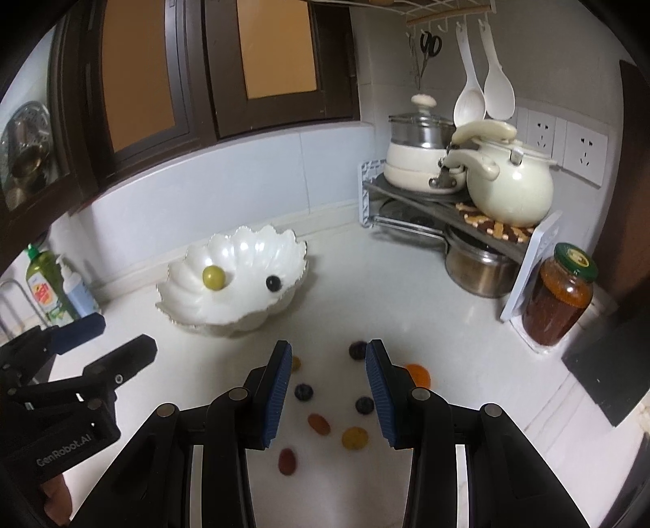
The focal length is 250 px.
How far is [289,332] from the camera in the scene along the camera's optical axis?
36.9 cm

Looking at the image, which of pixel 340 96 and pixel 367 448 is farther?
pixel 340 96

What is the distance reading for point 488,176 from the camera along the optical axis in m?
0.241

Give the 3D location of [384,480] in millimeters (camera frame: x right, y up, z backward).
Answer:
(58, -208, -191)

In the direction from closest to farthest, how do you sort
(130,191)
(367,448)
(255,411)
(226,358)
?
(255,411), (367,448), (226,358), (130,191)

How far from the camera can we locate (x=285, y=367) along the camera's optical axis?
102mm

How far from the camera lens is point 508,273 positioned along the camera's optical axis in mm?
338

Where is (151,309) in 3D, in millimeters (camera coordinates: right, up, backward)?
(-377, -64, -433)

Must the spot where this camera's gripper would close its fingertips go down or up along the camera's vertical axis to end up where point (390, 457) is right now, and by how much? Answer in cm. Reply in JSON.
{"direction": "down", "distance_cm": 15.4}

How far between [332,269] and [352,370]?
0.224 meters

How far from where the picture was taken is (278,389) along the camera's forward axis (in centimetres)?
8.8

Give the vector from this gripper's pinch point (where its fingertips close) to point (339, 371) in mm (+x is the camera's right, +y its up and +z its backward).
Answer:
(12, -83, -179)

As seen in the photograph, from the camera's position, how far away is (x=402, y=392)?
0.262 feet

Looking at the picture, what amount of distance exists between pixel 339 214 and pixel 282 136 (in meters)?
0.239

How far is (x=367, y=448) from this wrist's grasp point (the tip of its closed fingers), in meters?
0.179

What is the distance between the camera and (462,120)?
1.068 feet

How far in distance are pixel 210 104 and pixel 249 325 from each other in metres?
0.483

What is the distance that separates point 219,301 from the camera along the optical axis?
1.396 ft

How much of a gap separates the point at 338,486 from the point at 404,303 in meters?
0.291

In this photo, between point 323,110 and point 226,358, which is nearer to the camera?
point 226,358

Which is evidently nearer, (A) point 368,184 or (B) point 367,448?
(B) point 367,448

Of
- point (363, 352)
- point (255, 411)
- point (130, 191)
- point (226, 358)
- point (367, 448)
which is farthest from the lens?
point (130, 191)

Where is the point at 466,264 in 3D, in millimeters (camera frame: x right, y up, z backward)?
(229, 25, -374)

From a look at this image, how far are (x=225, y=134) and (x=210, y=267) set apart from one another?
1.010ft

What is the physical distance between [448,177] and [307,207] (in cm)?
33.1

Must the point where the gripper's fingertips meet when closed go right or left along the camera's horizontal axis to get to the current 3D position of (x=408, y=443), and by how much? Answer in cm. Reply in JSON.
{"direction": "right", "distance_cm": 2.4}

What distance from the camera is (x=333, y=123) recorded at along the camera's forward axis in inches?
21.20
